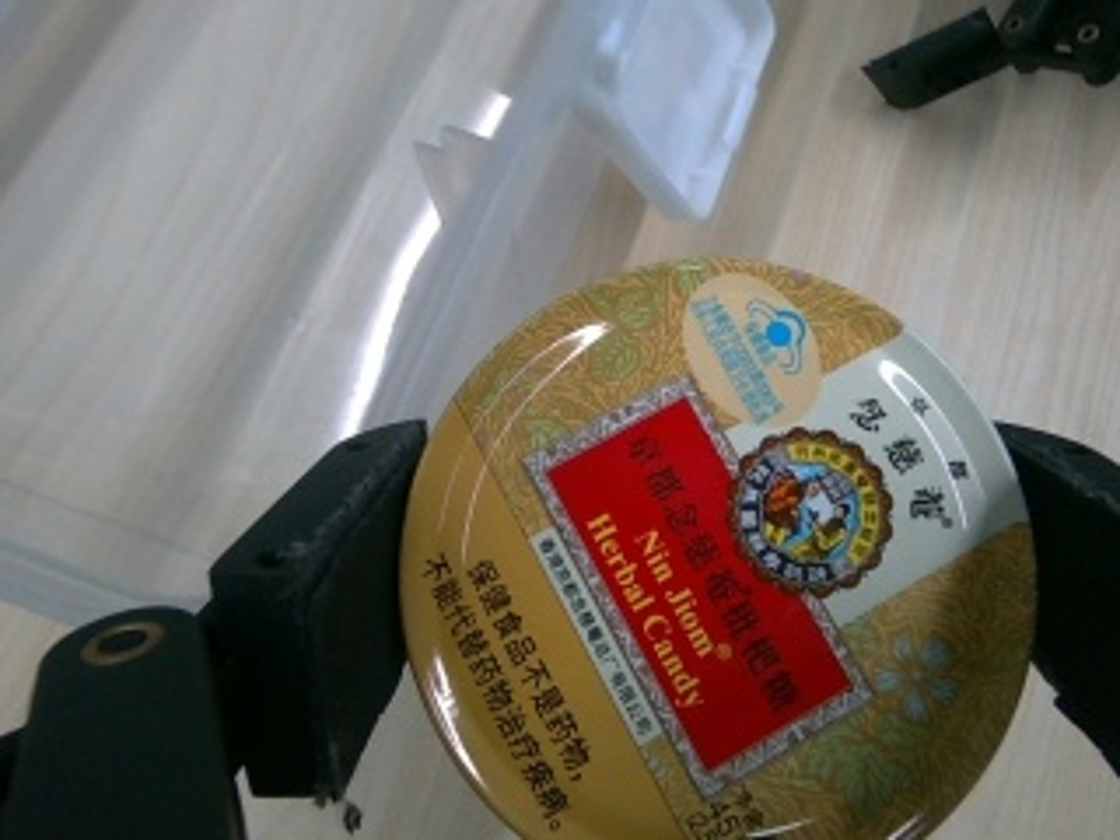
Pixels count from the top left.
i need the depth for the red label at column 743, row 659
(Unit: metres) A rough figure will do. ~0.08 metres
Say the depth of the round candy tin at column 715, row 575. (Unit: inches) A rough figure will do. ~3 inches
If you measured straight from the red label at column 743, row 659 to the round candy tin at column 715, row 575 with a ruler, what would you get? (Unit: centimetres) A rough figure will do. ~1 centimetre
